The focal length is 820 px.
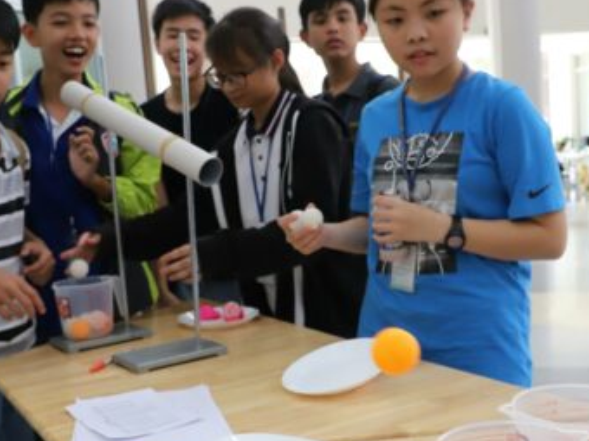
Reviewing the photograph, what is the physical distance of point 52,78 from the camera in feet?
6.29

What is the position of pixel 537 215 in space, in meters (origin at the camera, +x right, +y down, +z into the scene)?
(0.40, -0.01, 1.33)

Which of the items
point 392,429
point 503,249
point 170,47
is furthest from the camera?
point 170,47

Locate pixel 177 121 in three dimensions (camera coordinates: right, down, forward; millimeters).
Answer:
(-340, -285, 2409)

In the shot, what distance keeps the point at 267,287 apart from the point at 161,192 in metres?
0.41

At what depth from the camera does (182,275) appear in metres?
1.77

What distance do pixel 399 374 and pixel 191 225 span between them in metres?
0.54

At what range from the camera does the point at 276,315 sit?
6.56 feet

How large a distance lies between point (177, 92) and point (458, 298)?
4.50ft

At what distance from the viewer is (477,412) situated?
1103mm

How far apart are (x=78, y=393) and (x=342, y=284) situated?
30.4 inches

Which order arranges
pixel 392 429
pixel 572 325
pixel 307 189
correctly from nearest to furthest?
pixel 392 429 → pixel 307 189 → pixel 572 325

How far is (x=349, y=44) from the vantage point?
8.54 feet

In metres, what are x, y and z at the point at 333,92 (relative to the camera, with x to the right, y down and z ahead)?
(0.13, -0.41, 2.67)

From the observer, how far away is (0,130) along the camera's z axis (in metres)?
1.72

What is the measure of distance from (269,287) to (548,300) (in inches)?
145

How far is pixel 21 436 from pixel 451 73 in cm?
124

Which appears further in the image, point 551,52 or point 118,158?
point 551,52

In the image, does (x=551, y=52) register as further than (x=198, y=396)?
Yes

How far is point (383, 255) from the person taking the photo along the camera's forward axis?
1506 millimetres

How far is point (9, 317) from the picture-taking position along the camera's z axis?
1.52 metres

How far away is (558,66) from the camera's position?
16474mm

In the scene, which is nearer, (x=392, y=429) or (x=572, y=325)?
(x=392, y=429)
